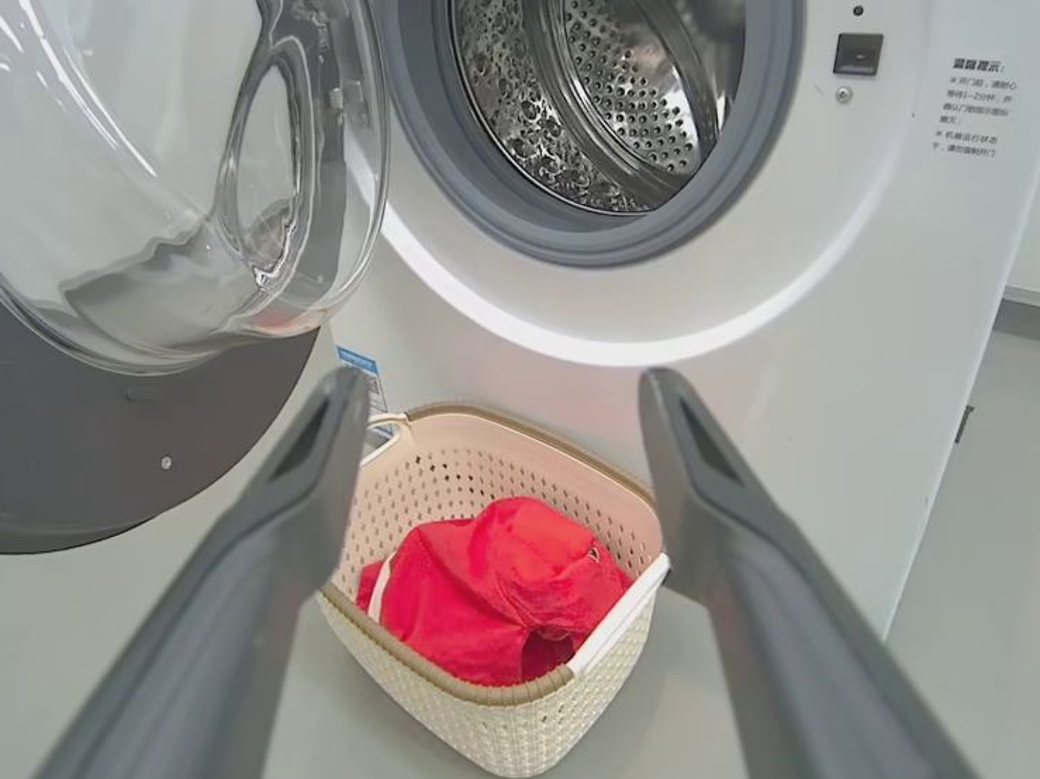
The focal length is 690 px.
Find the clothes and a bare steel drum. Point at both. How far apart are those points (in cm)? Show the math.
Clothes: pixel (493, 587), depth ≈ 42.3 cm
Bare steel drum: pixel (618, 31), depth ≈ 37.6 cm
Difference in the image plane ≈ 32.6 cm
Depth difference = 42.3 - 37.6 = 4.7 cm
Straight-line distance = sqrt(difference in the image plane^2 + depth difference^2) = sqrt(32.6^2 + 4.7^2) = 32.9 cm
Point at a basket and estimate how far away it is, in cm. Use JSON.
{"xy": [493, 720], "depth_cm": 37.0}
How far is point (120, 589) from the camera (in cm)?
61.8
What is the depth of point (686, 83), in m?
0.360
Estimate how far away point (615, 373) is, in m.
0.457
